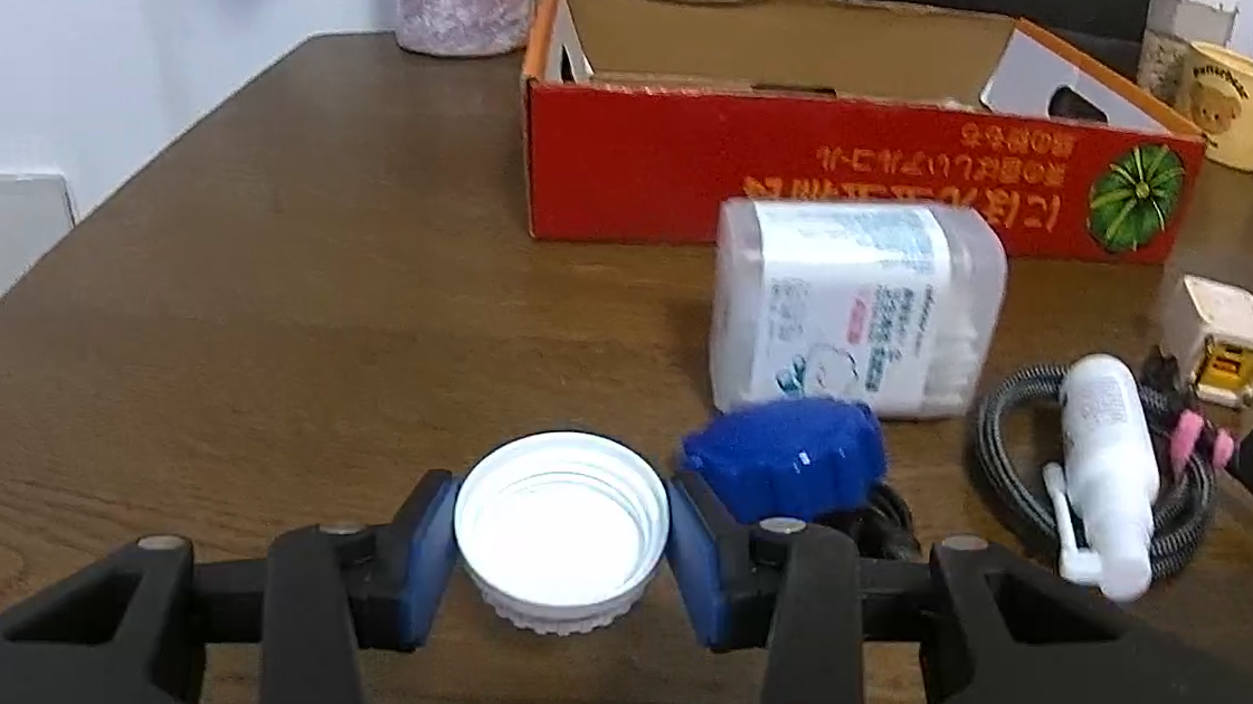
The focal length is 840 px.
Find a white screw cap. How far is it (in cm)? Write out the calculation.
Position in the image: (562, 522)
Edges: (561, 431), (561, 635)
Size in pixels = 635 - 431 = 204 px
Real size ≈ 3.4 cm
Distance = focal length × real size / size in pixels = 840 × 3.4 / 204 = 14.0 cm
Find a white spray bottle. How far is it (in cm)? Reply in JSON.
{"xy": [1106, 466], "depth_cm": 19.4}
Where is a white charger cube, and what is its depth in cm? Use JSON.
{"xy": [1221, 340], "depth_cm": 24.6}
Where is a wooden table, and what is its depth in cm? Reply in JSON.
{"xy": [235, 266], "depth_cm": 34.3}
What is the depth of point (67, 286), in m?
0.33
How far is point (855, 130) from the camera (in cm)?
32.4
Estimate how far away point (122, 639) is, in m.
0.07
